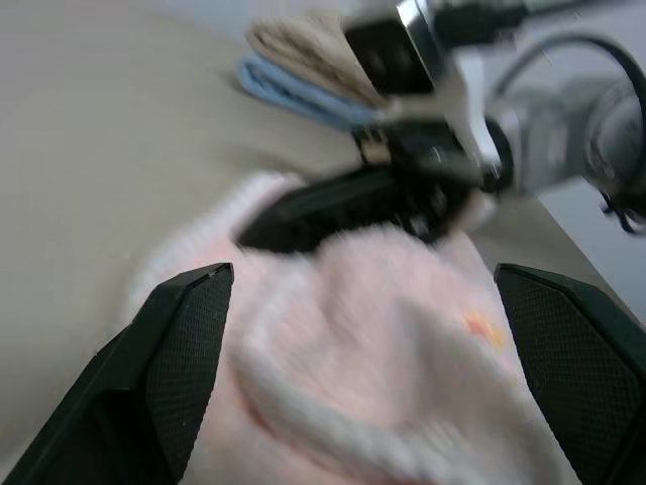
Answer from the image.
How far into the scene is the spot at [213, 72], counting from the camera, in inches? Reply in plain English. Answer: The estimated depth of the spot at [213, 72] from the camera is 16.6 in.
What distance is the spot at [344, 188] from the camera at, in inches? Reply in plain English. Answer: The estimated depth of the spot at [344, 188] from the camera is 7.1 in.
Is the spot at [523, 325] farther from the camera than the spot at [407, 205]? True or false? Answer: false
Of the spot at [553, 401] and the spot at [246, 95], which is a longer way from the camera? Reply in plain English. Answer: Given the spot at [553, 401] and the spot at [246, 95], the farther one from the lens is the spot at [246, 95].
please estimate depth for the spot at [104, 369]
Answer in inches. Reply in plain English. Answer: In camera coordinates, the spot at [104, 369] has a depth of 2.4 in.
